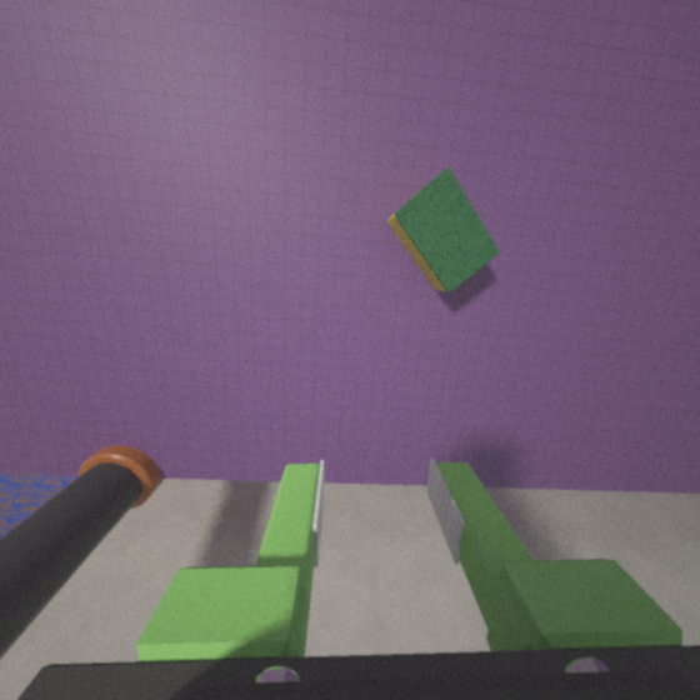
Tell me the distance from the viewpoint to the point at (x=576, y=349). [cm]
I'd estimate 33.0 cm.

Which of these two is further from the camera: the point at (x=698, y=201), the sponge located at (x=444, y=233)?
the point at (x=698, y=201)

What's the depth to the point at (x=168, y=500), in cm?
Depth: 52.9 cm.

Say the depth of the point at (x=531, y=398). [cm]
The camera is 34.8 cm from the point at (x=531, y=398).

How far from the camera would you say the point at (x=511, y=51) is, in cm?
24.2 cm or so.

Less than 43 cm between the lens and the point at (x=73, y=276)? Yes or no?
Yes

